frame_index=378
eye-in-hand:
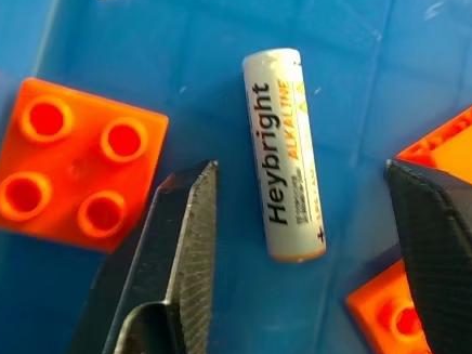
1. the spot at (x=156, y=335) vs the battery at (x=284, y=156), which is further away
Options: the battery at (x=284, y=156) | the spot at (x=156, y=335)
the battery at (x=284, y=156)
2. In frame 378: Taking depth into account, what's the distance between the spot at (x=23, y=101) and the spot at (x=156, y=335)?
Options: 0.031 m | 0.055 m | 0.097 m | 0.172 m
0.055 m
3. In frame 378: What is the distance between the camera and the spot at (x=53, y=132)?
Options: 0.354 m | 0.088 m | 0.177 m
0.088 m
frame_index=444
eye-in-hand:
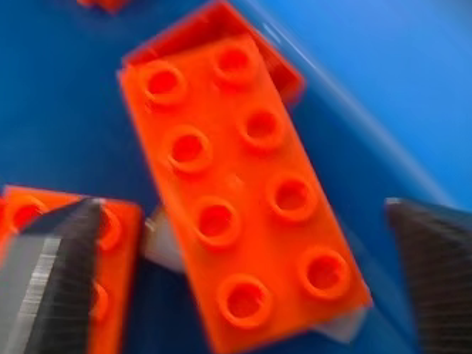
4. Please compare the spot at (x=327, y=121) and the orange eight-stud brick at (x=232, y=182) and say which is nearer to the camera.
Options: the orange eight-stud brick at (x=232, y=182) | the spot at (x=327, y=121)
the orange eight-stud brick at (x=232, y=182)
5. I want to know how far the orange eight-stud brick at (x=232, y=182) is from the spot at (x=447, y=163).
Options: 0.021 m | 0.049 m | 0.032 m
0.049 m
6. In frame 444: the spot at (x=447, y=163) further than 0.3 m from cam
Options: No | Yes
No
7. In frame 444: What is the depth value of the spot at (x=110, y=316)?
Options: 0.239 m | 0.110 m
0.110 m
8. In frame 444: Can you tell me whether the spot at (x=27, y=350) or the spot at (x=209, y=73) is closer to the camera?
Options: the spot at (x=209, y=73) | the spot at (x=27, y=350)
the spot at (x=27, y=350)
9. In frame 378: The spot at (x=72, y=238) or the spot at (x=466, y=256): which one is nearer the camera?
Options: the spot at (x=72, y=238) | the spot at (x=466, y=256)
the spot at (x=466, y=256)
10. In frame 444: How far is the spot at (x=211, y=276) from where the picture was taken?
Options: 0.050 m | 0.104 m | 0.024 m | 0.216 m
0.104 m
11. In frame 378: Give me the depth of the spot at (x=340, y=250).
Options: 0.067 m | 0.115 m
0.115 m
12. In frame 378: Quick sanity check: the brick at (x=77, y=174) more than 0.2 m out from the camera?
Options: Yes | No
No
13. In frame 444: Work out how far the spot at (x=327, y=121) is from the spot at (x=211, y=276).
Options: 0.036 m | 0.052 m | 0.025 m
0.052 m
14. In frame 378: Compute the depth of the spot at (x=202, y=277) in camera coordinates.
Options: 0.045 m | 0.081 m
0.081 m
